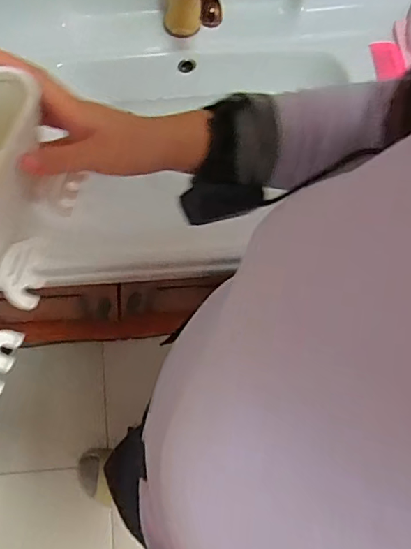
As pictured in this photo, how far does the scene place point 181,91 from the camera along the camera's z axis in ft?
2.708

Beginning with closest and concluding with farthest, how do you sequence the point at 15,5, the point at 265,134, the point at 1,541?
the point at 265,134 → the point at 15,5 → the point at 1,541

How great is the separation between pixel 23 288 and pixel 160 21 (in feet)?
1.918

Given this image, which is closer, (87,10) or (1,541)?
(87,10)

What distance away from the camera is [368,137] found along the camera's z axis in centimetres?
40.6

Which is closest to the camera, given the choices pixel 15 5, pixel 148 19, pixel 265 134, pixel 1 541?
pixel 265 134

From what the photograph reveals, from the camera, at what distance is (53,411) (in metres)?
1.310

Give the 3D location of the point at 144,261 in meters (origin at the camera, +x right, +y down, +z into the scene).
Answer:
(-0.077, -0.019, 0.619)

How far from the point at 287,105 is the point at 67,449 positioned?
1176 millimetres

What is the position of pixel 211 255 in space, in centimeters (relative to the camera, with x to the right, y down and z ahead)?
(0.4, -2.8, 63.5)

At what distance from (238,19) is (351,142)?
1.508 feet

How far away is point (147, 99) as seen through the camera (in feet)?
2.727

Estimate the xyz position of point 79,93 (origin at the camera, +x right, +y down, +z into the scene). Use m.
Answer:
(-0.217, -0.315, 0.798)

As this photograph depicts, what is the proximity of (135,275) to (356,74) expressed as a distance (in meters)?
0.551

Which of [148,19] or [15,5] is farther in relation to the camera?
[148,19]

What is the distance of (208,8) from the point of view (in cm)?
59.6

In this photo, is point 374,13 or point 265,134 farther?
point 374,13

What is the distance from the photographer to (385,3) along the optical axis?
30.97 inches

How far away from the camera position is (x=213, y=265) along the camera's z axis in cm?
64.2

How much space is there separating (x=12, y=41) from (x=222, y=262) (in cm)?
47.9

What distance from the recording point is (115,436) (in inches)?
53.52

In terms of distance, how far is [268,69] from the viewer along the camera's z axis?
2.673 feet

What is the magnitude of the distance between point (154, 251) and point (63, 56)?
37.9 cm
